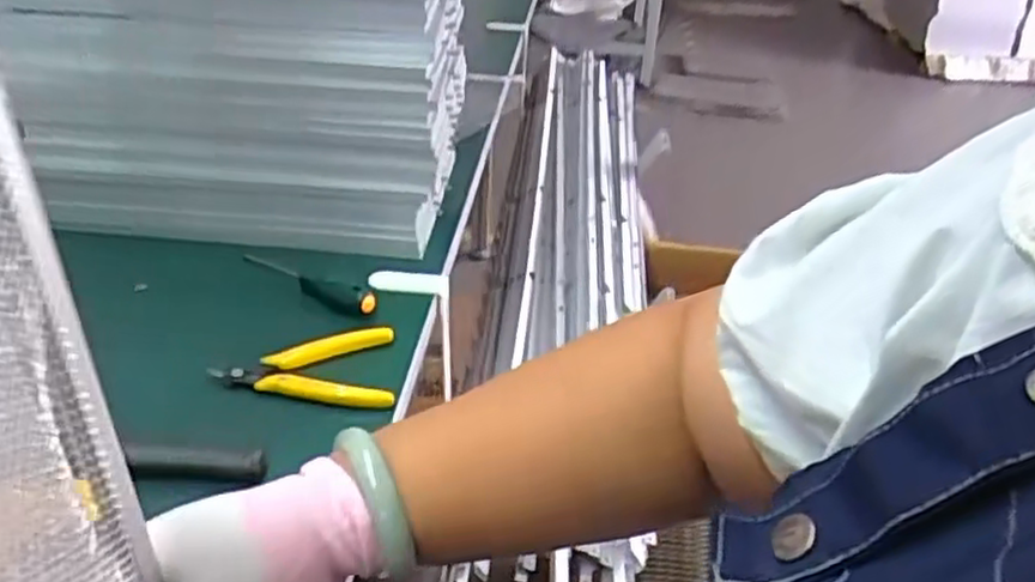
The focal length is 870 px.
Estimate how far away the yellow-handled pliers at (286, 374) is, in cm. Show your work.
Edges: (207, 371), (394, 330)
Physical size parallel to the image plane ≈ 13.0 cm
Size in pixels = √((394 - 207)² + (371 - 330)²) = 191 px
Distance from the camera = focal length × physical size / size in pixels = 870 × 13.0 / 191 = 59.2 cm
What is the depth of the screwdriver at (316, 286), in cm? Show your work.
Edges: (243, 259), (377, 299)
Physical size parallel to the image plane ≈ 10.9 cm
Size in pixels = √((377 - 243)² + (299 - 259)²) = 140 px
Distance from the camera = focal length × physical size / size in pixels = 870 × 10.9 / 140 = 67.7 cm
